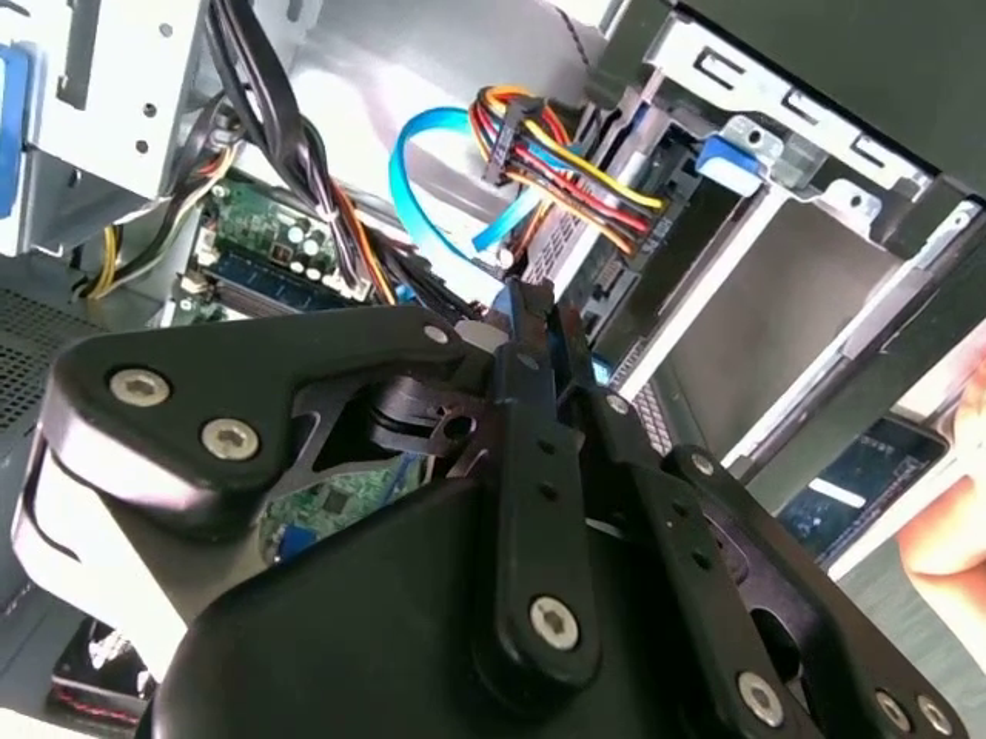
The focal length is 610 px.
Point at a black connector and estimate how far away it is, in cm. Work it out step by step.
Location: (521, 108)
Endpoints: (488, 182), (530, 97)
Size in pixels = sqrt((530 - 488)^2 + (182 - 97)^2) = 95 px
Real size ≈ 2.5 cm
Depth = focal length * real size / size in pixels = 610 * 2.5 / 95 = 16.1 cm
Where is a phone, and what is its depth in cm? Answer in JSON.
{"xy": [882, 465], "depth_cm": 40.7}
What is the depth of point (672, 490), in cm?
9.7
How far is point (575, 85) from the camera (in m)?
0.297
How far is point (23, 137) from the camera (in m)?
0.157
